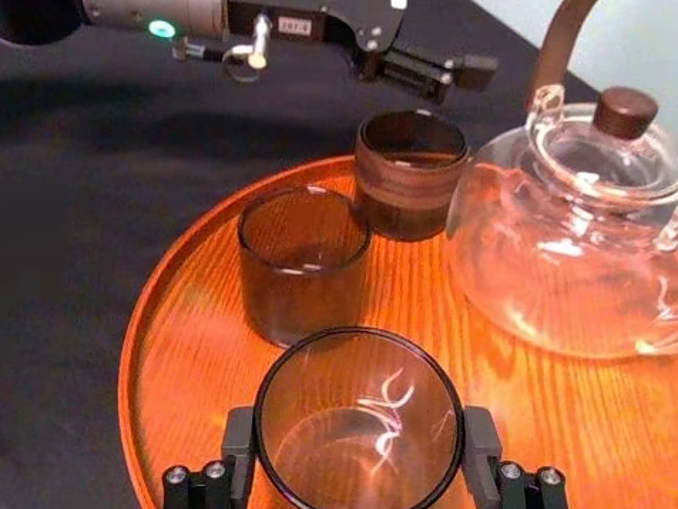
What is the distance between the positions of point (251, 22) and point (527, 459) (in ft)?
0.889

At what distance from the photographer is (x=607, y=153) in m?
0.273

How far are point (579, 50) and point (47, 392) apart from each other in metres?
0.573

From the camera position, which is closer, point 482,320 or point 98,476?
point 98,476

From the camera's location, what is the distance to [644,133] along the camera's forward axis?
27.6 cm

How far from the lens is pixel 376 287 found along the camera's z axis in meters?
0.333

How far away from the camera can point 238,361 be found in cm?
28.9

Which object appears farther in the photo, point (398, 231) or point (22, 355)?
point (398, 231)

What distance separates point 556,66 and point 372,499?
0.245m

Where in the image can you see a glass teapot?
(594, 234)

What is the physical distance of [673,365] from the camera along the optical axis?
0.297 meters

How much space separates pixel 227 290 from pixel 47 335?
0.322ft

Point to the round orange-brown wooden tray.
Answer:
[594, 462]

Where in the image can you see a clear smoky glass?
(356, 427)

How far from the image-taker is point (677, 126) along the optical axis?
1.574 ft

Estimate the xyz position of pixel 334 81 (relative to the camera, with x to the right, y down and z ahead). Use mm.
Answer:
(-5, -166, 541)

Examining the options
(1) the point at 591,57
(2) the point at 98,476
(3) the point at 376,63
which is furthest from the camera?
(1) the point at 591,57

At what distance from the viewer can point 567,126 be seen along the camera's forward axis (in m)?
0.289

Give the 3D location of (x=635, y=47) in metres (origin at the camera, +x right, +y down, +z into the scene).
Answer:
(0.271, -0.188, 0.507)

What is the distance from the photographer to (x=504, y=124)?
0.500 meters
